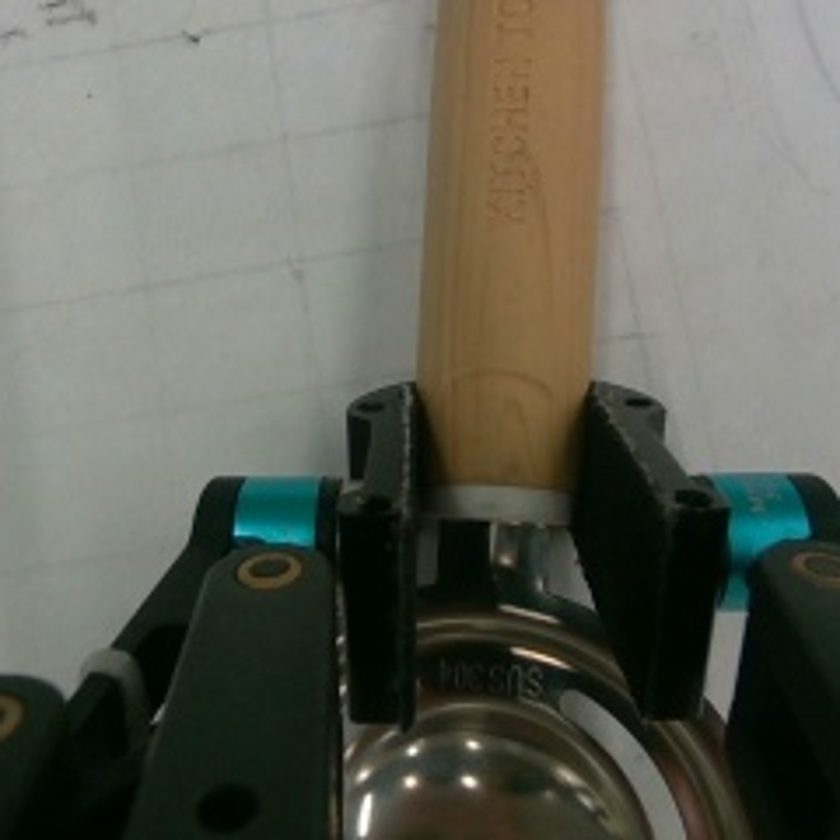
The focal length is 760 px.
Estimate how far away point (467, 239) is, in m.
0.09
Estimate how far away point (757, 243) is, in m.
0.11
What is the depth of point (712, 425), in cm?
10.9
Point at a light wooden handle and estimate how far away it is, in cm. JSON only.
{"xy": [519, 75], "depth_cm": 8.8}
